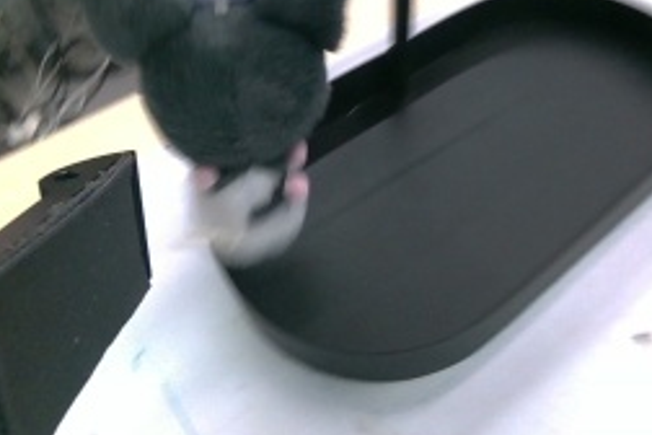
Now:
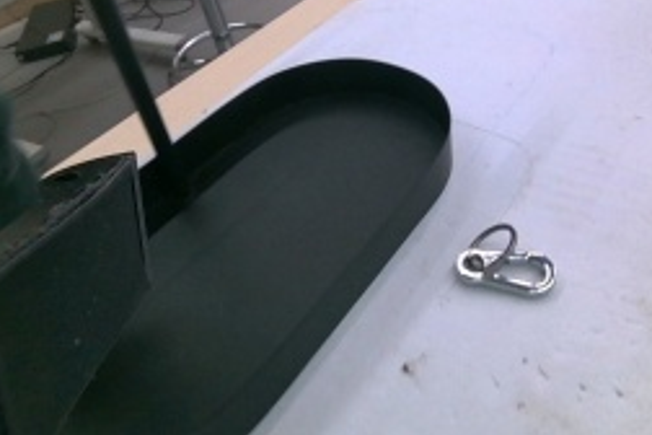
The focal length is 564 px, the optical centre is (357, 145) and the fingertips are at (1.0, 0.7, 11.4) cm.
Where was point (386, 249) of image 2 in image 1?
[630, 207]
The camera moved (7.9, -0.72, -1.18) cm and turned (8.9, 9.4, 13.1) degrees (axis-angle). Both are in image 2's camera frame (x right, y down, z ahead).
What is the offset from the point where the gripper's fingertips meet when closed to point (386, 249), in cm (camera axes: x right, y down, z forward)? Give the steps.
Match in image 1: (630, 207)
Lens distortion: small
With the camera's turn undone = (630, 207) rotated by (-8.9, -9.4, -13.1) degrees = (544, 239)
Shift in x = 544 - 386 = 158 px
Pixels from centre = 544 - 357 = 187 px
Depth = (focal length * move right - pixels from centre * move ahead) / shift = (564 * 7.9 - 187 * (-1.18)) / 158 = (4455.6 - (-220.66)) / 158 = 4676.26 / 158 = 29.6 cm
Right of the camera = (x - centre x) * depth / focal length = (386 - 357) * 29.6 / 564 = 1.5 cm
Down from the camera = (y - centre y) * depth / focal length = (249 - 145) * 29.6 / 564 = 5.5 cm
From the fingertips = (right, down, depth) - fingertips = (1.5, 5.5, 29.6) - (1.0, 0.7, 11.4) = (0.5, 4.8, 18.2) cm
Would closing now pinch that exact spot? no
